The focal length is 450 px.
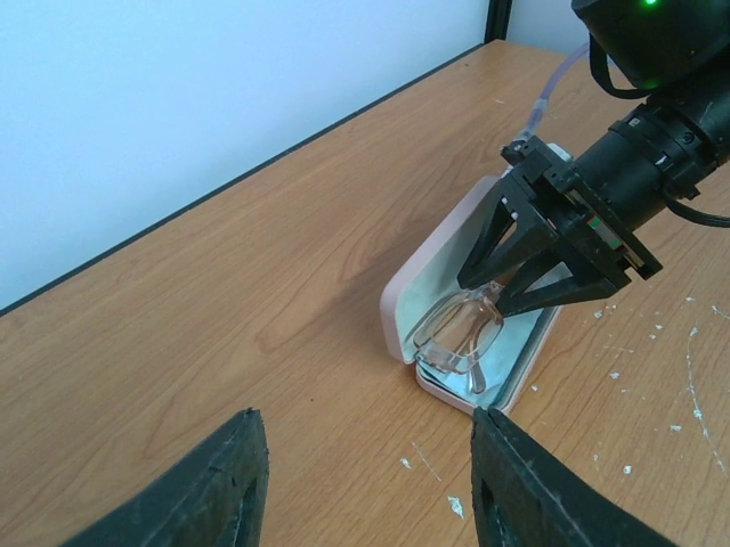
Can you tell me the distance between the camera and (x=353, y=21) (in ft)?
1.865

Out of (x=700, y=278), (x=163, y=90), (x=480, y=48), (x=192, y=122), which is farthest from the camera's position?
(x=480, y=48)

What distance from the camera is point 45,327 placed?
0.375m

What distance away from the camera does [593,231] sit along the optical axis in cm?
25.1

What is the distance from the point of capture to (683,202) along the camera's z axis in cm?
44.3

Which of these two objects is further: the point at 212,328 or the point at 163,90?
the point at 163,90

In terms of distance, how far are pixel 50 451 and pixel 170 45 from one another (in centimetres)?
36.1

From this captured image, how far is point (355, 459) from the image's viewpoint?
0.285 meters

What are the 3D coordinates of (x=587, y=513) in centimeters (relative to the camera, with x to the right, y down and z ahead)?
(2.8, 3.0, 5.5)

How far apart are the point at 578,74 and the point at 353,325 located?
1.848 feet

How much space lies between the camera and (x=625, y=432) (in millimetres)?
288

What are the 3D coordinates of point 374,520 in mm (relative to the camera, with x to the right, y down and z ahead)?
(8, 144, 260)

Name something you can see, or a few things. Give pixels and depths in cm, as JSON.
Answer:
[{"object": "sunglasses", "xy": [460, 333], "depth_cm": 33.5}, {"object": "open pink case", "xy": [399, 299], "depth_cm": 27.3}]

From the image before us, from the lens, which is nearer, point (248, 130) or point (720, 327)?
point (720, 327)

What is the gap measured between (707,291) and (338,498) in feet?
1.113

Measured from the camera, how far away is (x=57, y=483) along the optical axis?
28.4 centimetres

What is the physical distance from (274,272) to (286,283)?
0.019 metres

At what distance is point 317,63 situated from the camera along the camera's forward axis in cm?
56.0
